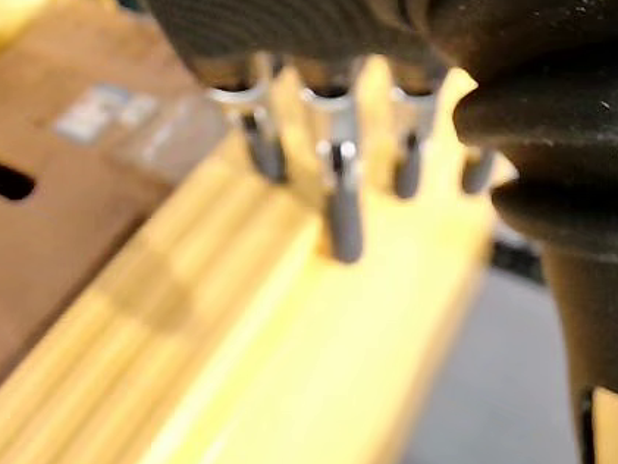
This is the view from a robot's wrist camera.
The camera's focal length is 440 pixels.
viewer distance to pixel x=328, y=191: 5.0in
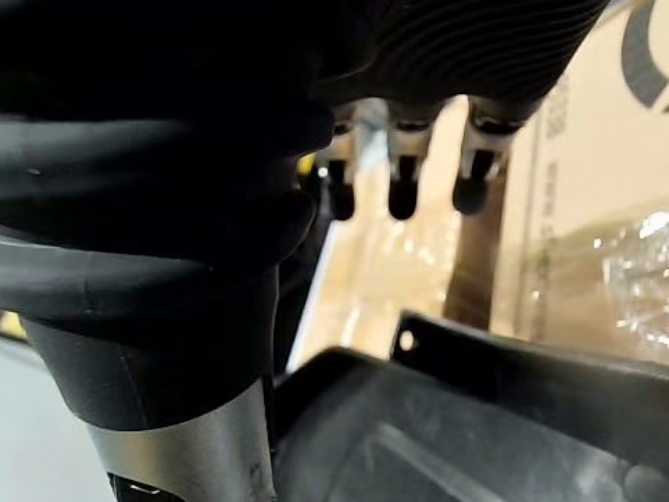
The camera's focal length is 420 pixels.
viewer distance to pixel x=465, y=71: 3.6in
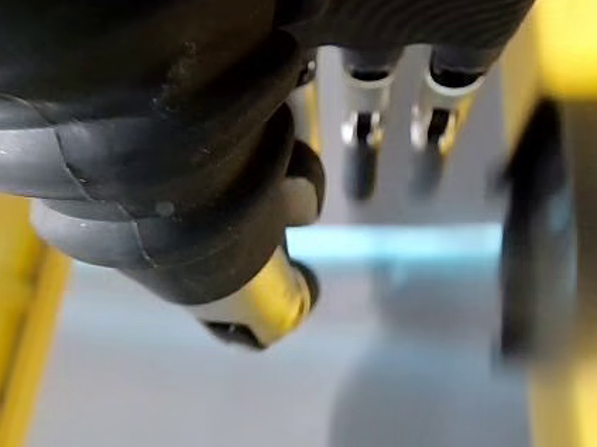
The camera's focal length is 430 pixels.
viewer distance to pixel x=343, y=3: 3.2in
